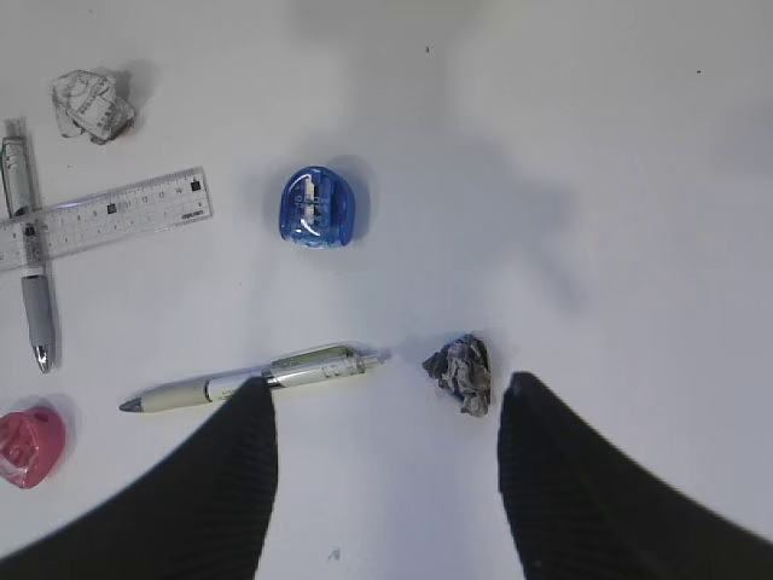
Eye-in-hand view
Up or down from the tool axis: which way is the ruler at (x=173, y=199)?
The gripper should go down.
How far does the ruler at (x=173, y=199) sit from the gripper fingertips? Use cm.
Around 25.0cm to the ruler at (x=173, y=199).
